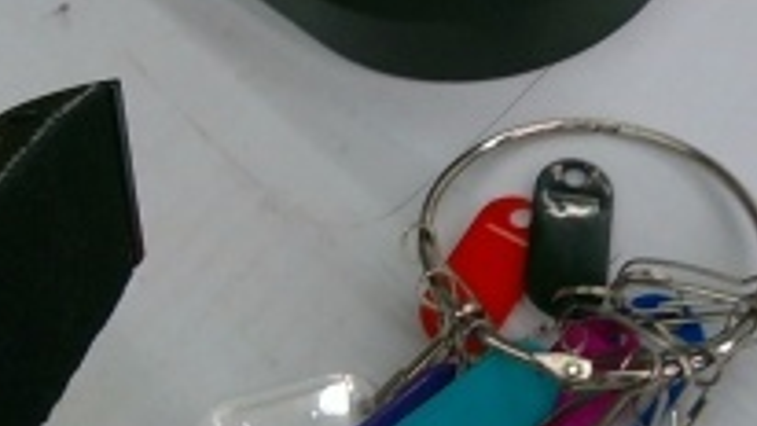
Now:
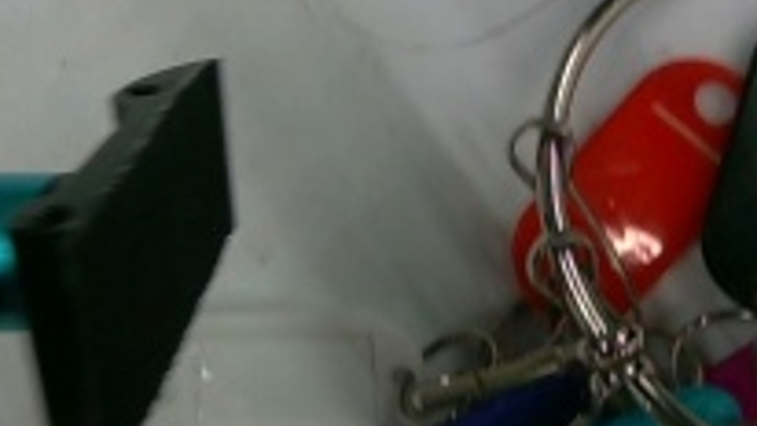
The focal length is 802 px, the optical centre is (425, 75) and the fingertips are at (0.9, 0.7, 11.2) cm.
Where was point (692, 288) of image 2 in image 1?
[526, 317]
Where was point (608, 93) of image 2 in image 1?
[462, 224]
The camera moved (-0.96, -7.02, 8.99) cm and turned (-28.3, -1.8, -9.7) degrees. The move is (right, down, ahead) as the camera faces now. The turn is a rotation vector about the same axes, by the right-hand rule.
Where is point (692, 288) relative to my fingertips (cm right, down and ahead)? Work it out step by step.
In image 1: (526, 317)
Lens distortion: small
Corrected for the turn = (526, 317) rotated by (28.3, 1.8, 9.7) degrees = (541, -71)
Parallax in y = -71 - 288 = -359 px
Pixels from centre = -71 - 75 = -146 px
Depth = (focal length × move down - pixels from centre × move ahead) / parallax = (802 × (-7.02) - (-146) × 8.99) / (-359) = (-5630.04 - (-1312.54)) / (-359) = -4317.5 / (-359) = 12.0 cm
Right of the camera = (x - centre x) × depth / focal length = (692 - 425) × 12.0 / 802 = 4.0 cm
Down from the camera = (y - centre y) × depth / focal length = (288 - 75) × 12.0 / 802 = 3.2 cm
Offset = (right, down, depth) - fingertips = (4.0, 3.2, 12.0) - (0.9, 0.7, 11.2) = (3.1, 2.5, 0.8) cm
Between the fingers? no
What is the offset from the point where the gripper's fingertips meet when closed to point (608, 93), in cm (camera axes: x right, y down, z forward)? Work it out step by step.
In image 1: (462, 224)
Lens distortion: small
Corrected for the turn = (462, 224) rotated by (28.3, 1.8, 9.7) degrees = (498, -174)
Parallax in y = -174 - 93 = -267 px
Pixels from centre = -174 - 75 = -249 px
Depth = (focal length × move down - pixels from centre × move ahead) / parallax = (802 × (-7.02) - (-249) × 8.99) / (-267) = (-5630.04 - (-2238.51)) / (-267) = -3391.53 / (-267) = 12.7 cm
Right of the camera = (x - centre x) × depth / focal length = (608 - 425) × 12.7 / 802 = 2.9 cm
Down from the camera = (y - centre y) × depth / focal length = (93 - 75) × 12.7 / 802 = 0.3 cm
Offset = (right, down, depth) - fingertips = (2.9, 0.3, 12.7) - (0.9, 0.7, 11.2) = (2.0, -0.4, 1.5) cm
Between the fingers? maybe
